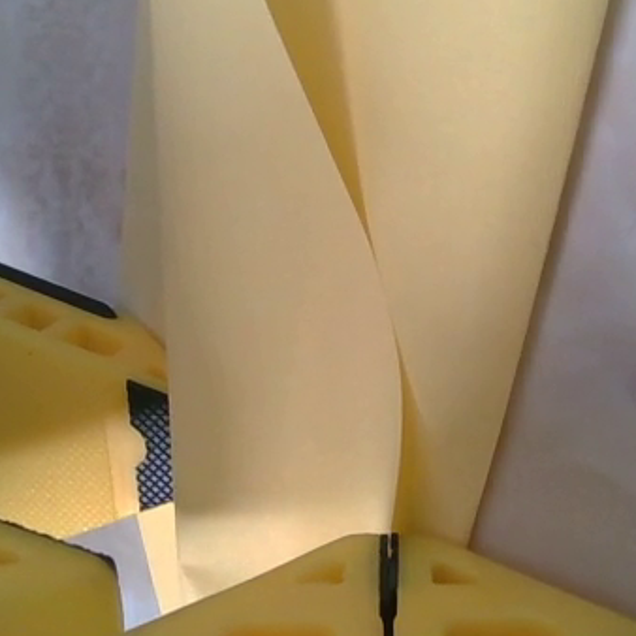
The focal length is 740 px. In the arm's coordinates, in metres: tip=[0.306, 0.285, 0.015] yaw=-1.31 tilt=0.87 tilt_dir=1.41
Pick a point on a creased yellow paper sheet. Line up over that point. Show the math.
Creased yellow paper sheet: at (373, 61)
Where the gripper would land: (419, 561)
Error right in the picture ≈ -0.003 m
Error up in the picture ≈ 0.063 m
Picture right, in the arm's axes = (cos(yaw), sin(yaw)) = (cos(-1.31), sin(-1.31)) = (0.258, -0.966)
Picture up, in the arm's axes = (-sin(yaw), cos(yaw)) = (0.966, 0.258)
Move = error right * picture right + error up * picture up = -0.003 * (0.258, -0.966) + 0.063 * (0.966, 0.258) = (0.060, 0.019) m
New position = tip + move = (0.306, 0.285) + (0.060, 0.019) = (0.366, 0.304) m
Distance to move = sqrt(0.060^2 + 0.019^2) = 0.063 m
Lined up to begin with (within 0.02 m)? 0.063 >= 0.02, so no
